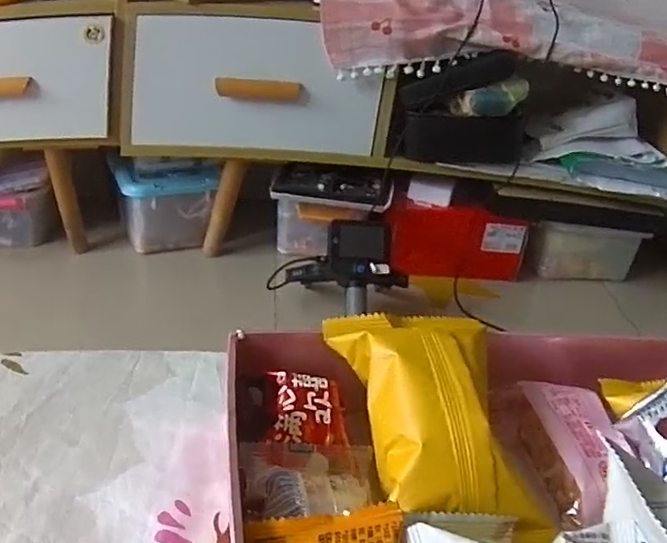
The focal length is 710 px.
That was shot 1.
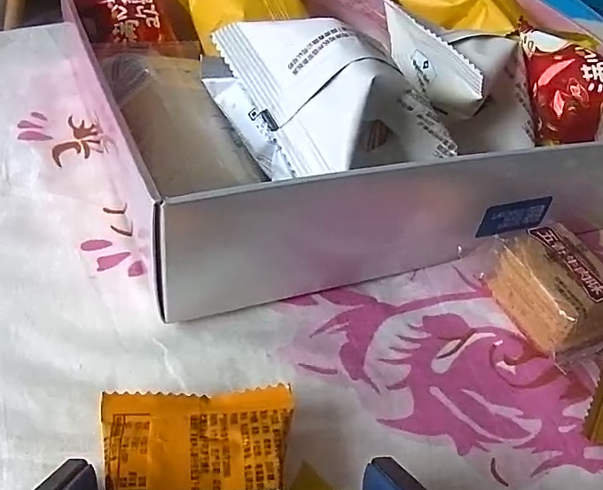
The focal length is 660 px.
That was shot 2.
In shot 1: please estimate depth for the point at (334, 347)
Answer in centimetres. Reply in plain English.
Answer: The point at (334, 347) lies at roughly 30.1 cm from the camera.
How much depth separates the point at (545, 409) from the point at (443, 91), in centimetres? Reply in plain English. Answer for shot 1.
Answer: How much farther the point at (443, 91) is than the point at (545, 409) from the camera: 71.6 cm.
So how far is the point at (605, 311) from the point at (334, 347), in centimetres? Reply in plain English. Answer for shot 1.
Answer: Between the point at (605, 311) and the point at (334, 347), the distance is 96.9 cm.
